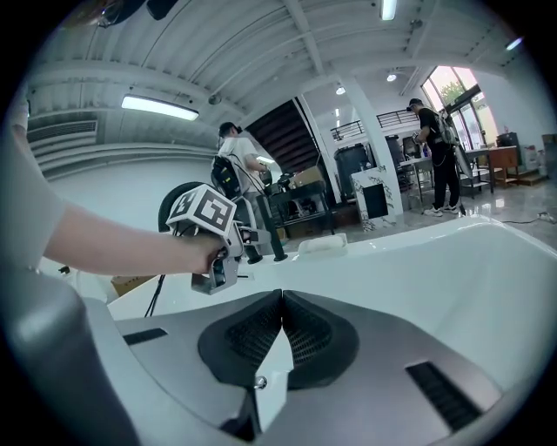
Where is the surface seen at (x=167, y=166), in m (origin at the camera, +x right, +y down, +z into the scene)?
(-2.950, -1.390, 2.704)

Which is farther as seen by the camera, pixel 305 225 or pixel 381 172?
pixel 305 225

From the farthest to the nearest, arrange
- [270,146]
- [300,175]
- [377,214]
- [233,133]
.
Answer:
[270,146]
[300,175]
[377,214]
[233,133]

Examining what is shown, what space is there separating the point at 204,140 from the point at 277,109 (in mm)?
2259

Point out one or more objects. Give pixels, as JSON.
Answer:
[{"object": "wand", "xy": [271, 232]}]

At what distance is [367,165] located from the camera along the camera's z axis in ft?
6.624

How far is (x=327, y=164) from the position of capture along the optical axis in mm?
2615

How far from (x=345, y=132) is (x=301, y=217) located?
25.293 ft

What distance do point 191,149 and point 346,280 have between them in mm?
3954

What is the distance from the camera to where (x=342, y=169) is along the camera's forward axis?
254.9cm

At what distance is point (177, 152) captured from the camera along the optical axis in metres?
2.539

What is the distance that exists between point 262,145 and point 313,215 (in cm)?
292.7

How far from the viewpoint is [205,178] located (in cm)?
367.3

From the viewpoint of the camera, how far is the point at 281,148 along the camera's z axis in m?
4.025

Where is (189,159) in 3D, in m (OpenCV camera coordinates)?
(-2.667, -1.763, 3.241)

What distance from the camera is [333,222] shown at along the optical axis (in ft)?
8.772

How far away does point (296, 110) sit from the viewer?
2962mm

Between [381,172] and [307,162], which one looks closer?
[381,172]
